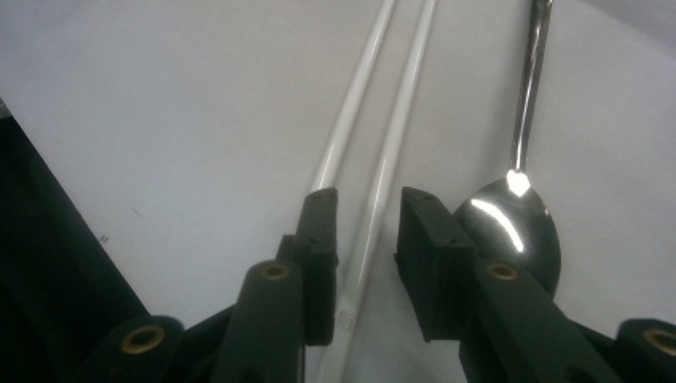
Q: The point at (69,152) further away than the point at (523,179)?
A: yes
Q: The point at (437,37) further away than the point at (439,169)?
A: yes
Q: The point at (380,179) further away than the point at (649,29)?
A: no
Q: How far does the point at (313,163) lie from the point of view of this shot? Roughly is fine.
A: 13 centimeters
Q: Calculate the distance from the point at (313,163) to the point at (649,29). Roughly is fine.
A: 16 centimeters
